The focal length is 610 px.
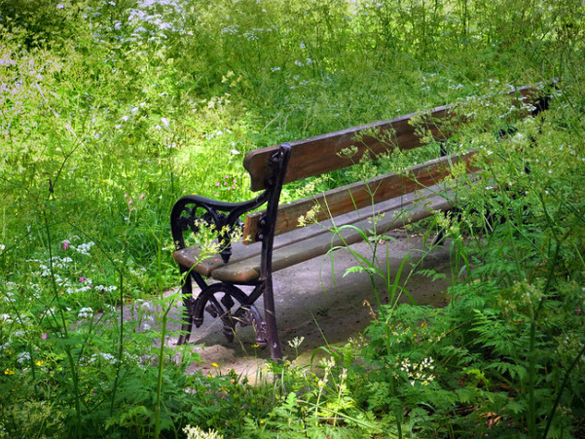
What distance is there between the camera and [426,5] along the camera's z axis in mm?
8359

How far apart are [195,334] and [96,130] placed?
268 centimetres

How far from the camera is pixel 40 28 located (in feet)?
29.5

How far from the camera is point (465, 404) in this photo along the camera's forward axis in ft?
8.36

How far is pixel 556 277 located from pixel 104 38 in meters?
6.53

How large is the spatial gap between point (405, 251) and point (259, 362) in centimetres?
183

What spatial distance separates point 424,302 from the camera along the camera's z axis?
3942 mm

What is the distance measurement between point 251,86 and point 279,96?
349 millimetres

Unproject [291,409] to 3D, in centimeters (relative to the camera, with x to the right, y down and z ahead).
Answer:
(0, 68, 219)

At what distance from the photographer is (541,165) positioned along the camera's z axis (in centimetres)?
187

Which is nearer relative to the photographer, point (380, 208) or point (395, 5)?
point (380, 208)

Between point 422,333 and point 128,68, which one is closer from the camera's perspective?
point 422,333

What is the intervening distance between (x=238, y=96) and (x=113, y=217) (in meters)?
2.52

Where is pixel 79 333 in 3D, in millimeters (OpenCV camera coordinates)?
(-878, 469, 2501)

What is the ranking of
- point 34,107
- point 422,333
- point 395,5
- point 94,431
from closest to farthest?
point 94,431, point 422,333, point 34,107, point 395,5

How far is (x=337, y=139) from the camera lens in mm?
3549

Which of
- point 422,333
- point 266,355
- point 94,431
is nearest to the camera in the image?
point 94,431

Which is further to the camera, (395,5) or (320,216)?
(395,5)

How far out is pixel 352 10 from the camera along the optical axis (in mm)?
9239

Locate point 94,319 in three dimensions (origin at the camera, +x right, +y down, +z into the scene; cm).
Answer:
(-130, 66, 398)

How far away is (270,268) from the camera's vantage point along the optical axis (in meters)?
3.38

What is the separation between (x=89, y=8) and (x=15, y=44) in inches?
38.3

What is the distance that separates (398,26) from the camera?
786cm
